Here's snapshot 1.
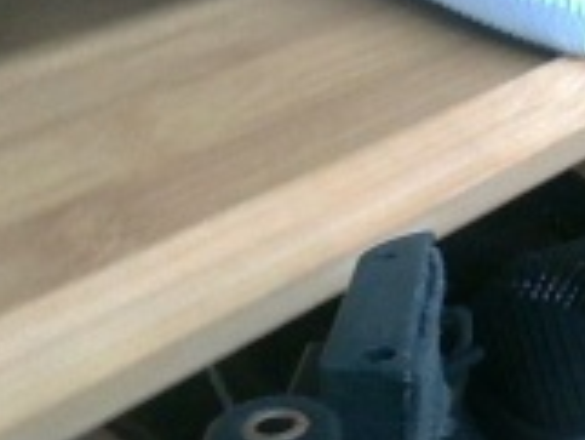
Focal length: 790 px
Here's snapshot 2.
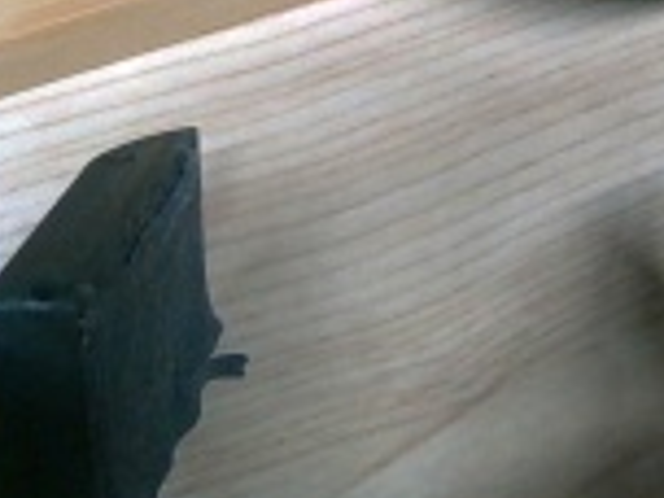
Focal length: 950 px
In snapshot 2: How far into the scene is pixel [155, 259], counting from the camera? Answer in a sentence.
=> It's about 77 millimetres away.
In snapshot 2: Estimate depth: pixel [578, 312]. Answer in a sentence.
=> I'd say 107 millimetres.
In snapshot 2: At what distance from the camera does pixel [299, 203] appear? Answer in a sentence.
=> That's 114 millimetres.
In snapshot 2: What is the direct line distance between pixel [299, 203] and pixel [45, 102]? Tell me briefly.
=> About 35 millimetres apart.
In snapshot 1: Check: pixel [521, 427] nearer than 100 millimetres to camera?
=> no
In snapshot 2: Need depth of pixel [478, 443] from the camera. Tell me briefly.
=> Estimated at 101 millimetres.
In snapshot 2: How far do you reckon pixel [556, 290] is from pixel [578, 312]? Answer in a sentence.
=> I'd say 3 millimetres.
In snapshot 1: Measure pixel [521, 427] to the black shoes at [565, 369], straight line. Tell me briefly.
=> Roughly 28 millimetres.
